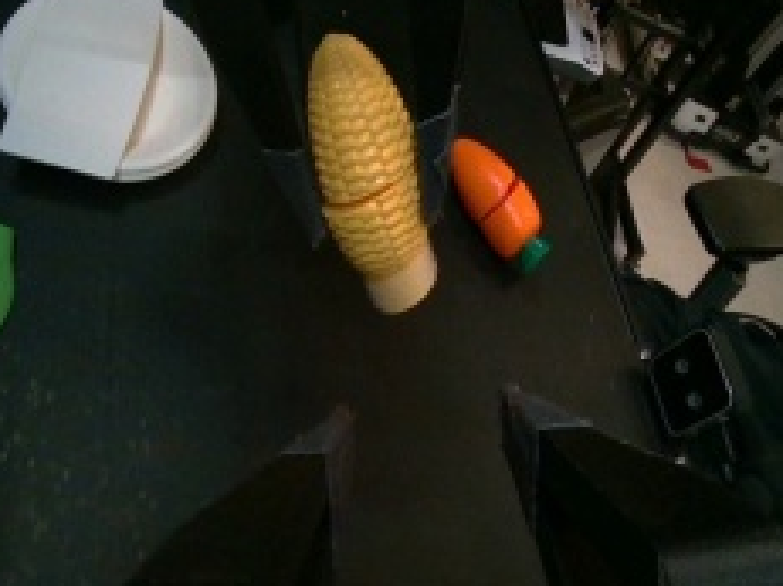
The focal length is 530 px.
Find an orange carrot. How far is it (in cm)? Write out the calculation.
Pixel: (493, 198)
Edge pixels: (470, 216), (527, 187)
Apparent size = √((527 - 470)² + (216 - 187)²) = 64 px
Physical size ≈ 3.9 cm
Depth = focal length · physical size / apparent size = 530 · 3.9 / 64 = 32.3 cm
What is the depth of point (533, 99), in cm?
45.6
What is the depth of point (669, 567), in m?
0.072
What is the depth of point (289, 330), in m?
0.272
